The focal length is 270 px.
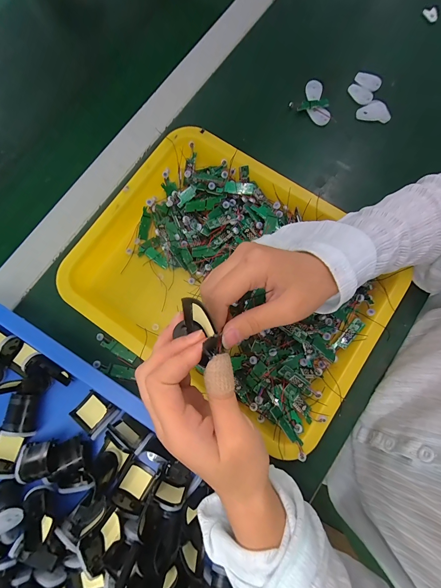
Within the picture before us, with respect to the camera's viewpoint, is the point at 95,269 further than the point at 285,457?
Yes

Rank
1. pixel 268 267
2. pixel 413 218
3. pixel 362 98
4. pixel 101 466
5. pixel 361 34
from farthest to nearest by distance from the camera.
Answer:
pixel 361 34
pixel 362 98
pixel 101 466
pixel 413 218
pixel 268 267

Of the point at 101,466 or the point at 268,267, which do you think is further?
the point at 101,466

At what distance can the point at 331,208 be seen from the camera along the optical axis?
314 millimetres

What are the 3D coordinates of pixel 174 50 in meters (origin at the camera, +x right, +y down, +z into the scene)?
(-0.205, -1.094, 1.223)

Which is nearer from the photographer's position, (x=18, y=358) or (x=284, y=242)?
(x=284, y=242)

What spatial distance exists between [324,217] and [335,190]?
0.228 ft

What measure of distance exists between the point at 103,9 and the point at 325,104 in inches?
53.36

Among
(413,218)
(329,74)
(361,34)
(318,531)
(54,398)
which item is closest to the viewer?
(318,531)

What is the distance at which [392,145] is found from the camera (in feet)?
1.289

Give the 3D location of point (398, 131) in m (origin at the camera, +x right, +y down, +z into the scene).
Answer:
(0.251, -0.229, 0.384)

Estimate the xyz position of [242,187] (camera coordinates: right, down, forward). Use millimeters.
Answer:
(26, -125, 321)

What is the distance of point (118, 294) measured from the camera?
0.318 meters

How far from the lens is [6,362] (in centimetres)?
30.5

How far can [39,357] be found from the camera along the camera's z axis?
283mm

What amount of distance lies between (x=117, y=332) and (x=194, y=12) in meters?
1.340

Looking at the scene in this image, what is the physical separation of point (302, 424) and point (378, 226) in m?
0.198

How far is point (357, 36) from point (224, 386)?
0.886 m

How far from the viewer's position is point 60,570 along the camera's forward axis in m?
0.263

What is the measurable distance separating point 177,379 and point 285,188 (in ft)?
0.841

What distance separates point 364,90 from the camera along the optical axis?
37.6 centimetres

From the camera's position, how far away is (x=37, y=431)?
0.958ft

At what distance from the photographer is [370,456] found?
283 mm
